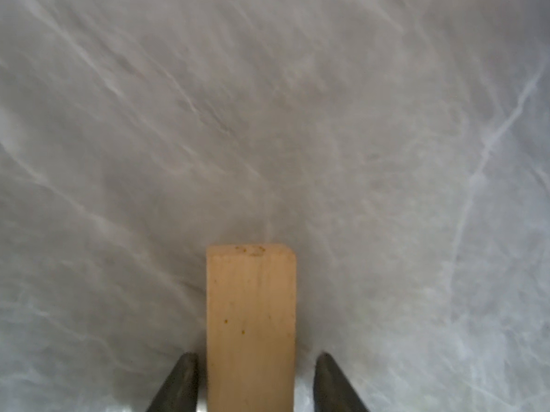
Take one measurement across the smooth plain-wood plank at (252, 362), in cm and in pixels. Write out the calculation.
True span ≈ 2.4 cm
Edge pixels: (207, 362), (294, 362)
Span in pixels = 294 − 207 = 87 px
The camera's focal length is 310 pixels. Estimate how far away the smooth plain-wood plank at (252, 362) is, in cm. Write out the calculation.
Distance = focal length × true span / span in pixels = 310 × 2.4 / 87 = 8.6 cm
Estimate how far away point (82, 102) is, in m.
0.09
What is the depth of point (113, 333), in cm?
9.4
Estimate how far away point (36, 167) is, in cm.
8.8
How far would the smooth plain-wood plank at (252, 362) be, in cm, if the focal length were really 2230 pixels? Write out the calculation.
Distance = focal length × true span / span in pixels = 2230 × 2.4 / 87 = 61.5 cm
